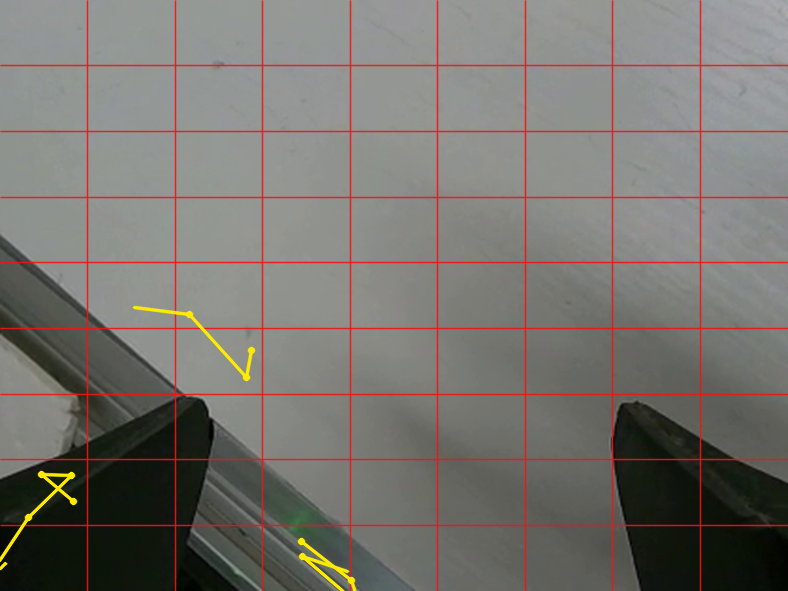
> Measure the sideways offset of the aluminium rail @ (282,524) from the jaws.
left 6.4 centimetres
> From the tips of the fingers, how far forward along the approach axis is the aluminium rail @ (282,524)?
6.2 centimetres
